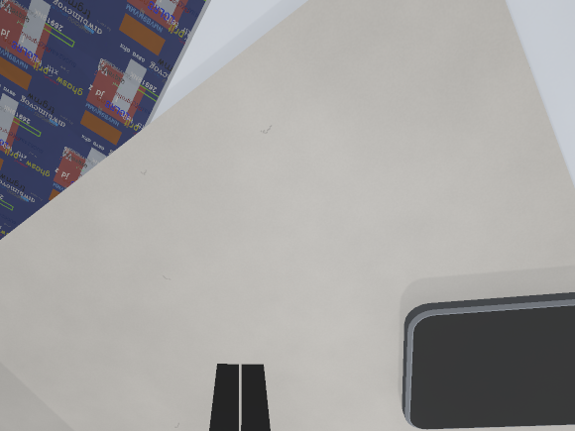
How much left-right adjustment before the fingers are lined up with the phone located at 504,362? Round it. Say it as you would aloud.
twelve centimetres right
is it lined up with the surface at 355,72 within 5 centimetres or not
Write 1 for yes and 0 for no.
0
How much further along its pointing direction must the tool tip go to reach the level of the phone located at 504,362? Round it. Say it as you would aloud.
five centimetres
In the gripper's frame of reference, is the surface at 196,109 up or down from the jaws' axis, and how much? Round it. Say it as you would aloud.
nine centimetres up
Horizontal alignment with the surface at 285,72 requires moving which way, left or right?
right
